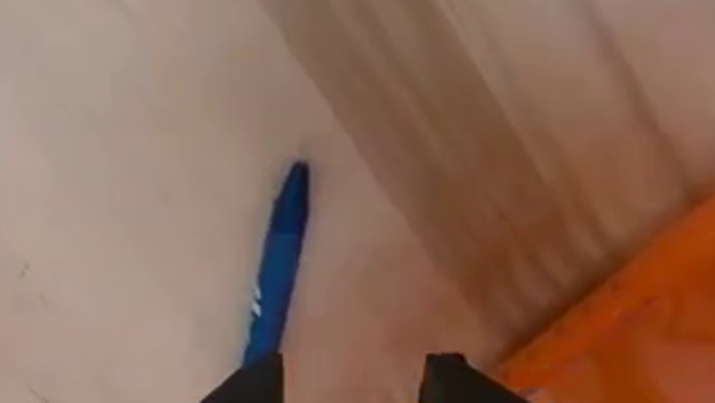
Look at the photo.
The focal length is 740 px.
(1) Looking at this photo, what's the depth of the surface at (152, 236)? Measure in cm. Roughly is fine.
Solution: 16 centimetres
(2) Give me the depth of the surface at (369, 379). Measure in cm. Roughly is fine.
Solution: 17 centimetres
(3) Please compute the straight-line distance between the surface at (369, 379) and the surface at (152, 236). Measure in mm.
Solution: 59 millimetres
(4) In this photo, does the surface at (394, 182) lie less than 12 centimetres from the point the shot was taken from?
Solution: no
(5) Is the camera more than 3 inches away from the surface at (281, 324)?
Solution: yes
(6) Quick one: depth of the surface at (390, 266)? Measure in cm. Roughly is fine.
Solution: 16 centimetres
